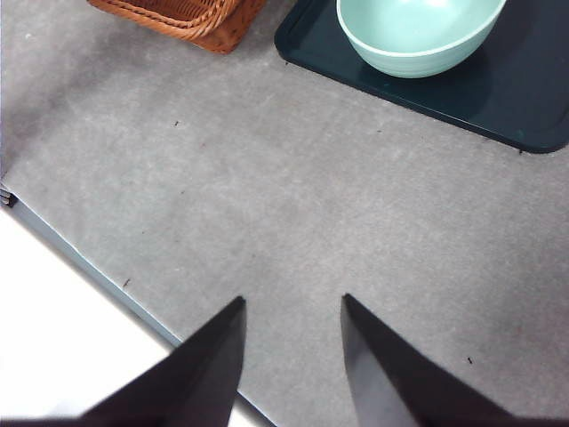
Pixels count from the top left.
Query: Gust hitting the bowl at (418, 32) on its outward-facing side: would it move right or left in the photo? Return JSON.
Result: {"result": "left"}
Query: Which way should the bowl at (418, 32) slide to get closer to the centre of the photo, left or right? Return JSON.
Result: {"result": "left"}
